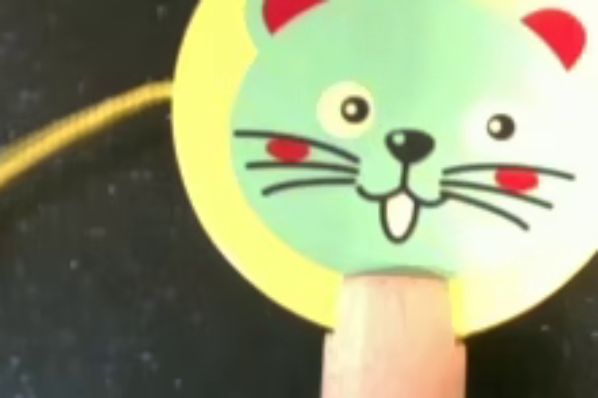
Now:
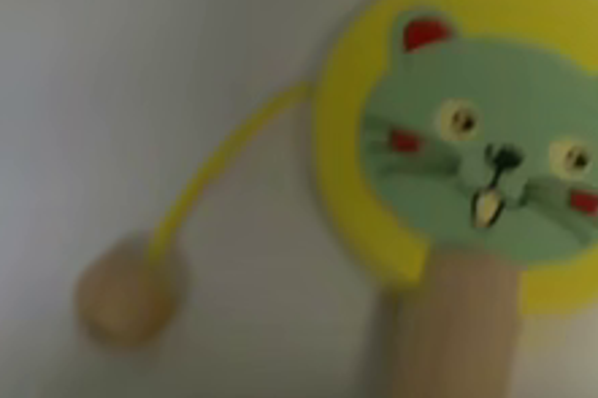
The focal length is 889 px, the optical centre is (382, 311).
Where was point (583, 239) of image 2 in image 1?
moved
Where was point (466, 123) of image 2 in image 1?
moved
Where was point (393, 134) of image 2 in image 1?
moved
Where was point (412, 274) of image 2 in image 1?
moved
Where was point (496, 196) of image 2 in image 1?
moved
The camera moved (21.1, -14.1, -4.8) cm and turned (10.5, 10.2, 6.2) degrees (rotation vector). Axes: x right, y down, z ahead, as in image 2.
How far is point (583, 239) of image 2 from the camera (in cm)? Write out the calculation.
Match in image 1: it moved, so can't triangulate
Depth by eye ≈ 11.3 cm
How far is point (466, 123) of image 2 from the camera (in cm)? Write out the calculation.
Match in image 1: it moved, so can't triangulate
Depth by eye ≈ 11.4 cm
